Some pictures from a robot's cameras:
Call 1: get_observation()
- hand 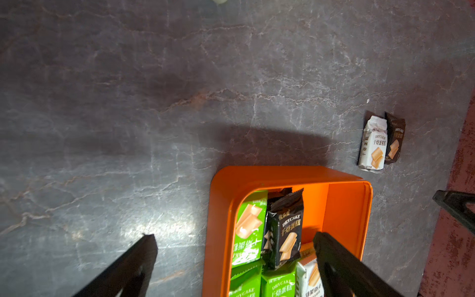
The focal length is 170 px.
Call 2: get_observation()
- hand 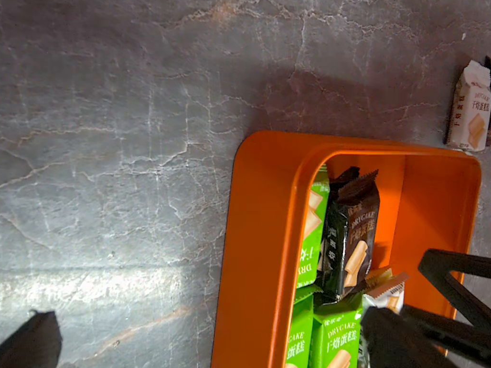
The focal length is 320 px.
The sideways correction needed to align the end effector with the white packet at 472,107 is 254 mm right.
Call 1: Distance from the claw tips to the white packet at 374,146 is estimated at 289 mm.
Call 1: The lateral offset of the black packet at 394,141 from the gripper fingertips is 280 mm right.
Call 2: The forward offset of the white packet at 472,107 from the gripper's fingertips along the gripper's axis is 233 mm.
